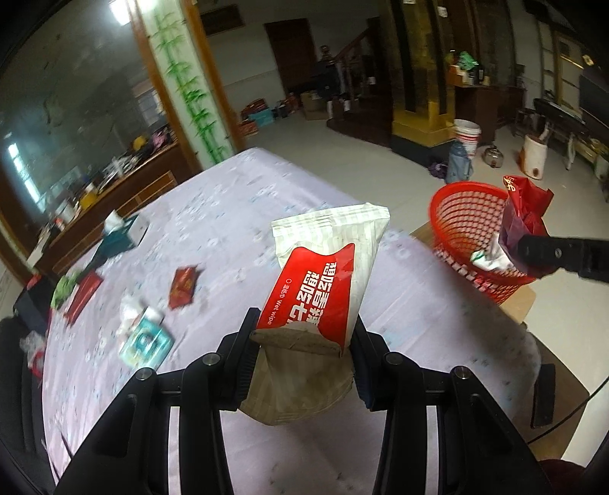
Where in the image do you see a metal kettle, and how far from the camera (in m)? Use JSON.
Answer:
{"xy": [494, 155], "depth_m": 1.556}

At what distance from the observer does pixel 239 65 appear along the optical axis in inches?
128.98

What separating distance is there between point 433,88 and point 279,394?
210.3 cm

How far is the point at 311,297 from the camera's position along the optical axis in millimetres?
104

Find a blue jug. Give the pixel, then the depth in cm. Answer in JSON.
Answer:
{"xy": [459, 166], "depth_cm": 135.9}

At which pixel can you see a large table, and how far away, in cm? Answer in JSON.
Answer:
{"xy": [235, 213], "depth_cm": 45.9}

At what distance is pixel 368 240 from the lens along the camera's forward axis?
11.7cm

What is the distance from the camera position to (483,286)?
0.738 feet

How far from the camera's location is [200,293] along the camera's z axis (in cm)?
33.0

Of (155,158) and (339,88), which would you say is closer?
(155,158)

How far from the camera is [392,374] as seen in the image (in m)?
0.07

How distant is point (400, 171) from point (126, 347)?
2.09m

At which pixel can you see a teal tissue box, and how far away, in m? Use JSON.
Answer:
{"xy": [121, 232], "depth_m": 0.462}

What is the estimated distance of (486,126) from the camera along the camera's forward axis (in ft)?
5.49

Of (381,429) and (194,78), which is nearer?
(381,429)

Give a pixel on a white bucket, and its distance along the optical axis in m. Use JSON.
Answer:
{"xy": [467, 138], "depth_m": 1.608}

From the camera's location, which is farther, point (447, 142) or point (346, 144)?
point (346, 144)

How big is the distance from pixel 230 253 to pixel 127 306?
199 mm

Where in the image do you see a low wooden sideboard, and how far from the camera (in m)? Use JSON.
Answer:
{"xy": [126, 190], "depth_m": 0.856}

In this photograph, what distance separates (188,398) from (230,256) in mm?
331

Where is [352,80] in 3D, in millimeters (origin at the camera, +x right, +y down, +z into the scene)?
(681, -2402, 2566)

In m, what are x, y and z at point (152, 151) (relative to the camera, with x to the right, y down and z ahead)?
(-0.733, -0.494, 0.883)

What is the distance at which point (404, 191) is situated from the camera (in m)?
1.62
